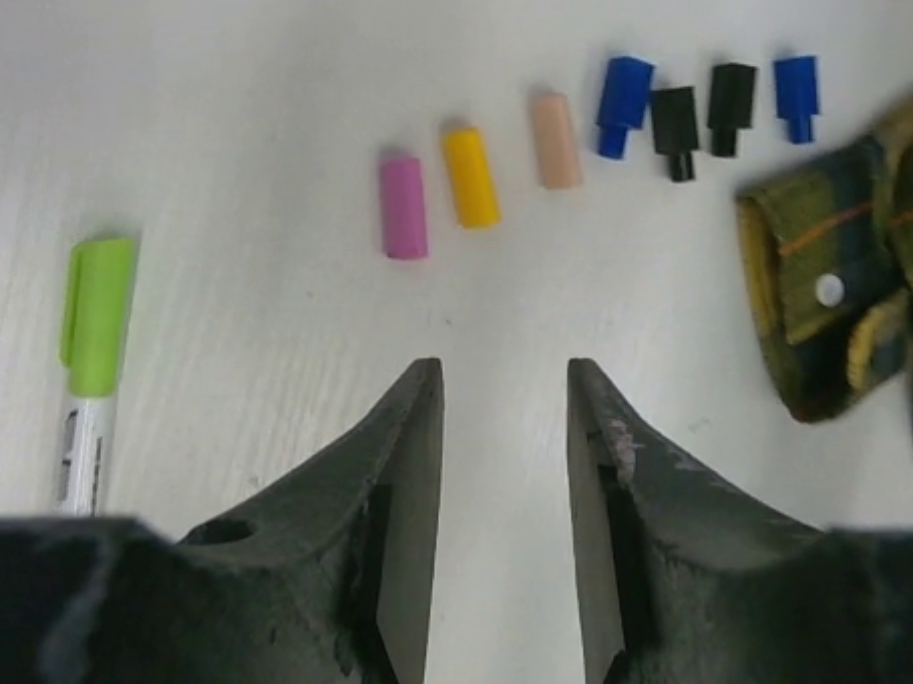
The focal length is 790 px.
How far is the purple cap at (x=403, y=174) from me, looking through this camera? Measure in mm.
233
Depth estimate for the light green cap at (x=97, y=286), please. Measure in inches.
7.8
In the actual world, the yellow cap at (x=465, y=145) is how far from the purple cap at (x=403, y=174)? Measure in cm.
2.2
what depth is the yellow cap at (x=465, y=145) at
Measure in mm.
240
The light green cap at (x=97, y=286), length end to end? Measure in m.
0.040
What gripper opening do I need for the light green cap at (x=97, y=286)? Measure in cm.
1.5
